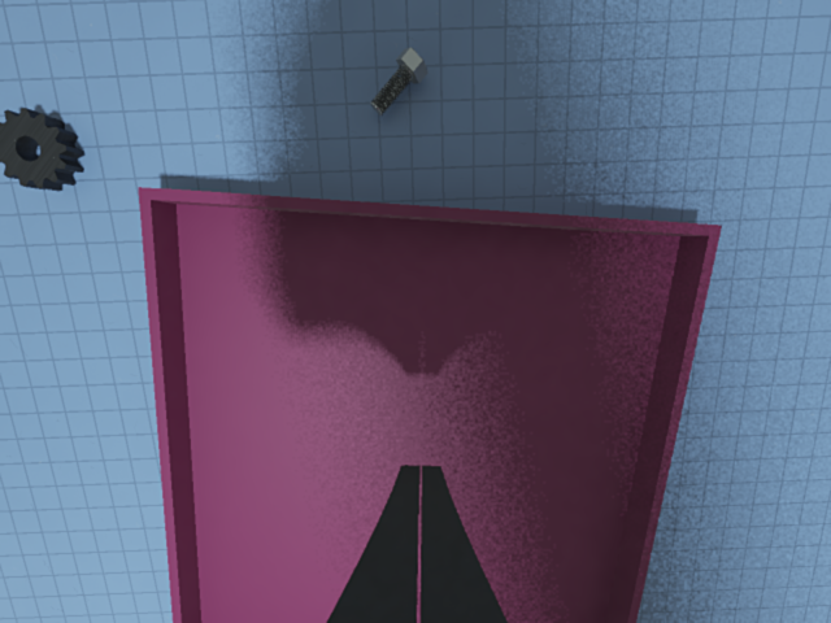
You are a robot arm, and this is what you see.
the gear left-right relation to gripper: Left.
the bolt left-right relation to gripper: Left.
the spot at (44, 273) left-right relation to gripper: Left.
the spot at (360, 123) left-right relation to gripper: Left.
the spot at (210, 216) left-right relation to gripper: Left.
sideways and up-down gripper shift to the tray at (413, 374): Left: 5 mm, then up: 16 mm.
